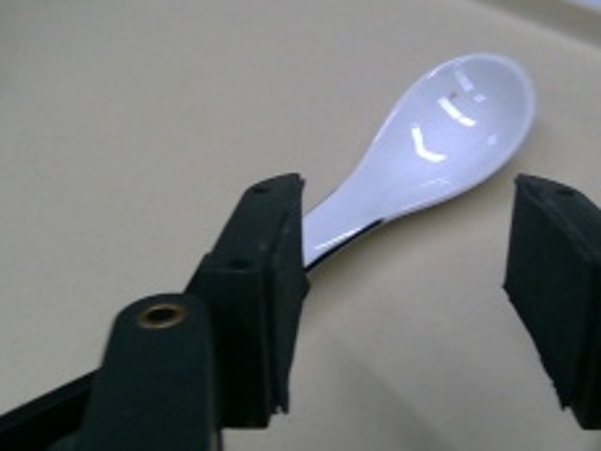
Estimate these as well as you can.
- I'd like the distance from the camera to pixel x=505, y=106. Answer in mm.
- roughly 180 millimeters
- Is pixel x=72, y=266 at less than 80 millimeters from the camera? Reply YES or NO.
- NO
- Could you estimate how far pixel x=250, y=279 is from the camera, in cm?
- roughly 7.4 centimeters
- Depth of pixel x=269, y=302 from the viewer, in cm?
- roughly 7.7 centimeters
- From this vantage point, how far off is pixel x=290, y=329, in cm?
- roughly 8.8 centimeters
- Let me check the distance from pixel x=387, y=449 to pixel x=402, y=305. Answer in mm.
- roughly 39 millimeters
